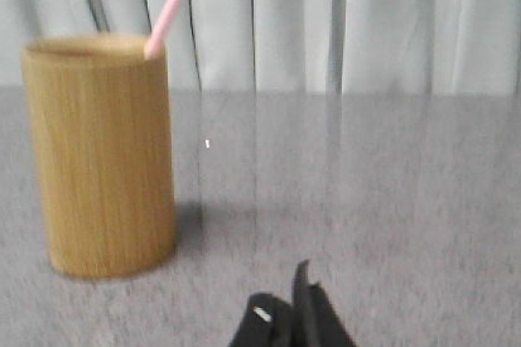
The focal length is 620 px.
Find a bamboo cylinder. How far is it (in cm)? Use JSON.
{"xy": [97, 97], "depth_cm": 33.9}
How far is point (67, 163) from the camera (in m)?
0.350
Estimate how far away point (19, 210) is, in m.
0.471
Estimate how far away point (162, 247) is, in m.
0.396
